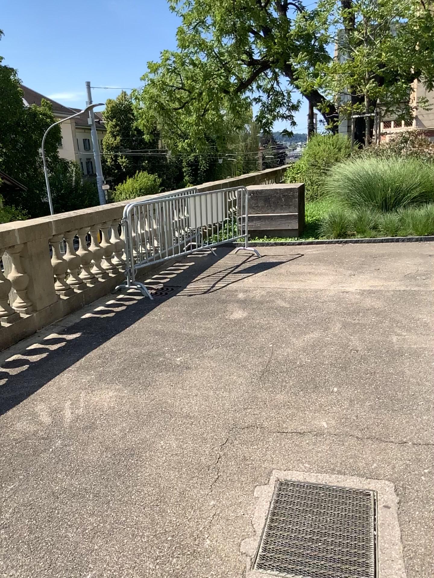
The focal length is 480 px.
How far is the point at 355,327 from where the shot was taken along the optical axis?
4.25m

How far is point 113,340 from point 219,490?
240cm

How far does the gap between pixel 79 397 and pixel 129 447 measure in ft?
2.69

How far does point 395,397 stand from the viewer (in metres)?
2.98

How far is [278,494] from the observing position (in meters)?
2.22

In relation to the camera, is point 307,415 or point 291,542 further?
point 307,415

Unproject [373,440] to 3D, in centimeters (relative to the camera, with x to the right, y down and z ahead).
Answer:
(84, 84, 257)

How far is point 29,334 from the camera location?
4832 millimetres

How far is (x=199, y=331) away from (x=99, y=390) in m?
1.30

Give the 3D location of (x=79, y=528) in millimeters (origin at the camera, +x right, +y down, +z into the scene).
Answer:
(-607, 1091, 2133)

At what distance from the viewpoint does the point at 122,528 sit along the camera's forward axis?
211 centimetres

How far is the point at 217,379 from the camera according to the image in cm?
350

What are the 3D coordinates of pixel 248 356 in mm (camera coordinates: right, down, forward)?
(261, 594, 3850)

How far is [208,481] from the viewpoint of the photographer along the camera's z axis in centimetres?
237

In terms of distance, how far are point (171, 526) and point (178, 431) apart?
0.77 metres

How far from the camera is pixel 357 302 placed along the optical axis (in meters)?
4.91

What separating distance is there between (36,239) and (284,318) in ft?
8.58

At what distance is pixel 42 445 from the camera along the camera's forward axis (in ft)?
9.26

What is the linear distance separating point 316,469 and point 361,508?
1.02 feet
